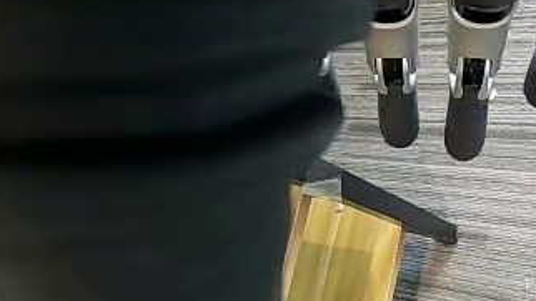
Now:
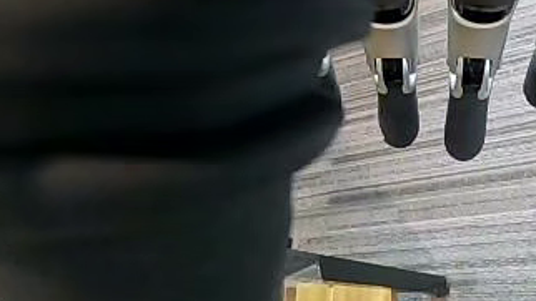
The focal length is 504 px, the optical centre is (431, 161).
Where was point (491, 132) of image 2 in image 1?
hidden
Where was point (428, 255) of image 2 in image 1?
[442, 201]
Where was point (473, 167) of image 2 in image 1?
[507, 120]
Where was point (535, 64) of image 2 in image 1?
on the gripper
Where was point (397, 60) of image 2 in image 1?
on the gripper
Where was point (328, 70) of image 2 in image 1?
on the gripper
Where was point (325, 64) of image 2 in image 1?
on the gripper
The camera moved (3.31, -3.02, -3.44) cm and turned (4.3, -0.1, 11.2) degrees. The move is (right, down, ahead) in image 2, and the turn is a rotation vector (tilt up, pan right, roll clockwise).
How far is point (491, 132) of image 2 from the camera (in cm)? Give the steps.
In image 1: hidden, so can't triangulate
Depth by eye ≈ 70.5 cm
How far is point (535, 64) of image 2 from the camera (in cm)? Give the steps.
In image 1: it moves with the camera, so can't triangulate
Depth by eye ≈ 15.5 cm
